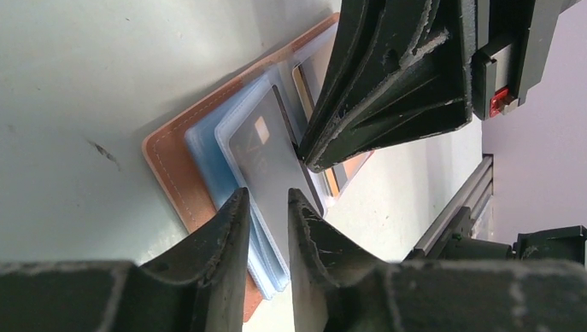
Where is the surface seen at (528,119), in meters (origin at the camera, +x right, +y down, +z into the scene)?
(0.396, -0.078, 0.637)

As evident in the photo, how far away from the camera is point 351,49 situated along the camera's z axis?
0.153 meters

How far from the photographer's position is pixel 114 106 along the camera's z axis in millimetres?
122

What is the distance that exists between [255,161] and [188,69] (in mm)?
50

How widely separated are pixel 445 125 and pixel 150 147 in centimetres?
13.3

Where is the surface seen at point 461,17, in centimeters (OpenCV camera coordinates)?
(5.3, -4.7, 11.7)

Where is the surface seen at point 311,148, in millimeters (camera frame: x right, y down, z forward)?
(9, -9, 191)

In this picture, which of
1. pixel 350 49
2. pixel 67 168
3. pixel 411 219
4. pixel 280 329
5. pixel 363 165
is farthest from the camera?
pixel 411 219

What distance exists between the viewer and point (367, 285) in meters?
0.040

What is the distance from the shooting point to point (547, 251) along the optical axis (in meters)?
0.382

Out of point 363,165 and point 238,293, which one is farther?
point 363,165

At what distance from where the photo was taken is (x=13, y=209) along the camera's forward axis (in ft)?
0.330

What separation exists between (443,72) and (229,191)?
105 mm

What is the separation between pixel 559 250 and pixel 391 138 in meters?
0.295

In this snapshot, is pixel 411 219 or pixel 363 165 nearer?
pixel 363 165

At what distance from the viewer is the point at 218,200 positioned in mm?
154

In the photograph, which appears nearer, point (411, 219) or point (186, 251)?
point (186, 251)

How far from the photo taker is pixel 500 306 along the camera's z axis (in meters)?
0.033

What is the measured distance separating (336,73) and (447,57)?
4.5 centimetres

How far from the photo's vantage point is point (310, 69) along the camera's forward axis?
0.689ft

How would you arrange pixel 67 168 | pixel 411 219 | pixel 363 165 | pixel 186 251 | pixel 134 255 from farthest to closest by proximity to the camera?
pixel 411 219, pixel 363 165, pixel 134 255, pixel 67 168, pixel 186 251

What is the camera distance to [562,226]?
659 mm

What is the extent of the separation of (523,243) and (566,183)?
0.308m
